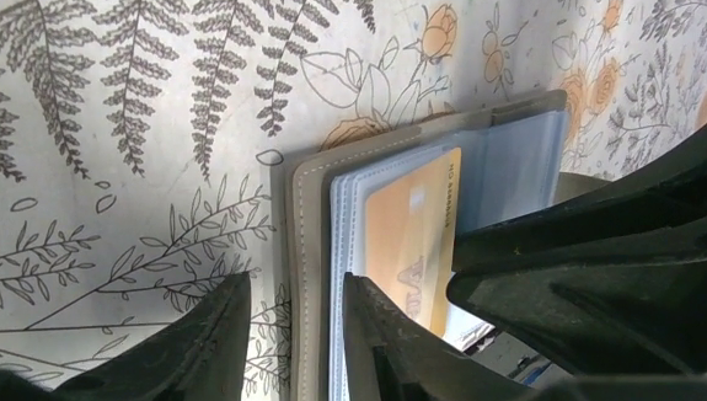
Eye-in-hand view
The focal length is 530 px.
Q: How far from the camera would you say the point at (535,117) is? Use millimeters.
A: 227 mm
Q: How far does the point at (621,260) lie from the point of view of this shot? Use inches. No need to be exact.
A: 7 in
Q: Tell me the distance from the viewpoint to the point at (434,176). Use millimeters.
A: 184 mm
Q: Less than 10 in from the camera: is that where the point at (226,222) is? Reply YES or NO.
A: YES
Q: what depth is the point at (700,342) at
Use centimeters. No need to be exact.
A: 17 cm
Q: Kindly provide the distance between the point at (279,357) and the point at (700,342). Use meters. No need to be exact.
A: 0.13 m
